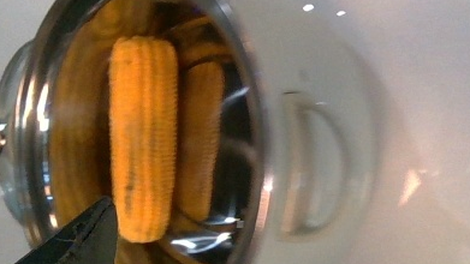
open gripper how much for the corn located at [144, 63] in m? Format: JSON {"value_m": 0.045}
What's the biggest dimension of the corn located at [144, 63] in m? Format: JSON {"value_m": 0.147}
